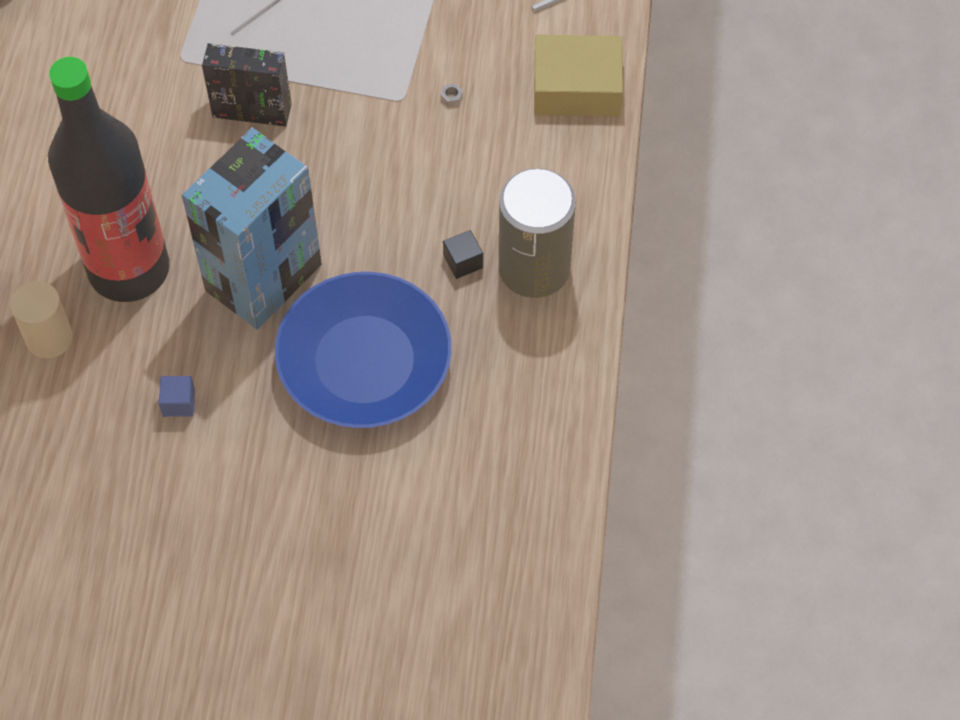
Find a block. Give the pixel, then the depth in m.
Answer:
[463,254], 1.808 m

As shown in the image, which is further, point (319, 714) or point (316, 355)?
point (316, 355)

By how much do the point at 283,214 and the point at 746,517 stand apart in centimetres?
108.3

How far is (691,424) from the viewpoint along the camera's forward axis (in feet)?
8.733

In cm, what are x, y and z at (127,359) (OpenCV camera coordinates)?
(-31.5, 0.0, 179.0)

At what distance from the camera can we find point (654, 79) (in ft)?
9.582

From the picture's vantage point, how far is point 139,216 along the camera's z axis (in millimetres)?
1716

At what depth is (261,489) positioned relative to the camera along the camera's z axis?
1731mm

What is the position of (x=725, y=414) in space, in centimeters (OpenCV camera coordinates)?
(32.7, 7.3, 266.9)

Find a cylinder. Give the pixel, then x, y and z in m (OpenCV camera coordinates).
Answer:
(41, 319), at (-0.380, -0.035, 1.734)

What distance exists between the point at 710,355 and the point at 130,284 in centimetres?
111.3

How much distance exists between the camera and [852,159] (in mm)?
2856

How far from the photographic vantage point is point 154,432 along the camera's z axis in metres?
1.756

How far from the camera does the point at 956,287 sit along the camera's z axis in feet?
9.051

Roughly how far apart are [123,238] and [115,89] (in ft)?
0.848

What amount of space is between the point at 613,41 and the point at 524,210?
0.880ft

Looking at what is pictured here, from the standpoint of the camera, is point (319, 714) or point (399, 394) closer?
point (319, 714)

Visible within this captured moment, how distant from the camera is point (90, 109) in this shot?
5.240ft

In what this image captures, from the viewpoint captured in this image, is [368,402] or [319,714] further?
[368,402]
